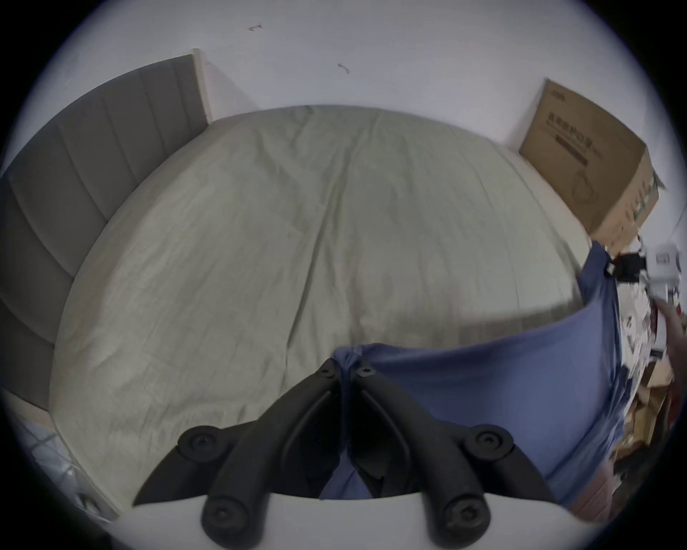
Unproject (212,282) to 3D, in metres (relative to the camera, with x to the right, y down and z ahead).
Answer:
(-0.140, 0.007, 0.189)

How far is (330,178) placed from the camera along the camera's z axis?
0.964ft

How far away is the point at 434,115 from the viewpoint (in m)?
0.635

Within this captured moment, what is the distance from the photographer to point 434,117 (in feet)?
2.106

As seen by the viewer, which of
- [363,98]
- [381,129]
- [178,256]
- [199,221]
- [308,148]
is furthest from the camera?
[363,98]

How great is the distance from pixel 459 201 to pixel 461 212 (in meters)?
0.033

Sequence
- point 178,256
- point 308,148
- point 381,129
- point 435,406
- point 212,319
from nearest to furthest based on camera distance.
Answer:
point 435,406, point 212,319, point 178,256, point 308,148, point 381,129

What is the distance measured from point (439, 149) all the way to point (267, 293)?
516 mm

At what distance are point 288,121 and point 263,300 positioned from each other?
0.582m

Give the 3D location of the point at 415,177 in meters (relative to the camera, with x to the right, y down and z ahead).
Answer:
(0.124, -0.172, 0.314)

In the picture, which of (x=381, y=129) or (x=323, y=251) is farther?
(x=381, y=129)

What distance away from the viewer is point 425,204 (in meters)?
0.272

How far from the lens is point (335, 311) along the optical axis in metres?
0.181

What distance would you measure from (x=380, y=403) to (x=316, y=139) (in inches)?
18.97

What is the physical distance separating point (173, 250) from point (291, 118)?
21.54 inches

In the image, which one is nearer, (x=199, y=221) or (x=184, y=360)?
(x=184, y=360)

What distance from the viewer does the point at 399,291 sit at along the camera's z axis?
0.638 ft

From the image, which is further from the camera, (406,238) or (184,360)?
(406,238)

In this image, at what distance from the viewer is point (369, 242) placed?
22.5 cm

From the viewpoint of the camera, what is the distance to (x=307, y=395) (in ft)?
0.228

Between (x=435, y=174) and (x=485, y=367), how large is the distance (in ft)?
1.096

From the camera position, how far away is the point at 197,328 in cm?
16.1

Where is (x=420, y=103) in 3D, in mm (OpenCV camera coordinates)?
(315, -712, 601)
